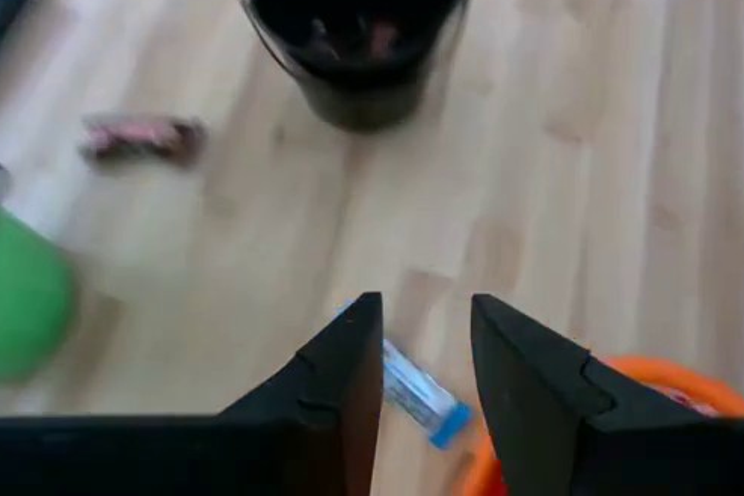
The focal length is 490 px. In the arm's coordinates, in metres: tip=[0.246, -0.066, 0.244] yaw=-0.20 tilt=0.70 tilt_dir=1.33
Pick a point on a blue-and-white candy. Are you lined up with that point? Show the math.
Blue-and-white candy: pixel (414, 392)
Where the gripper would land if lowered straight down: (390, 378)
Error right in the image ≈ 0.015 m
Error up in the image ≈ -0.010 m
Image right, in the arm's axes = (cos(yaw), sin(yaw)) = (cos(-0.20), sin(-0.20)) = (0.980, -0.199)
Image up, in the arm's axes = (-sin(yaw), cos(yaw)) = (0.199, 0.980)
Move = error right × image right + error up × image up = 0.015 × (0.980, -0.199) + (-0.010) × (0.199, 0.980) = (0.013, -0.013) m
New position = tip + move = (0.246, -0.066) + (0.013, -0.013) = (0.259, -0.079) m
Length of the move = √(0.013² + (-0.013)²) = 0.018 m
Lined up (within 0.02 m)? 0.018 < 0.02, so yes
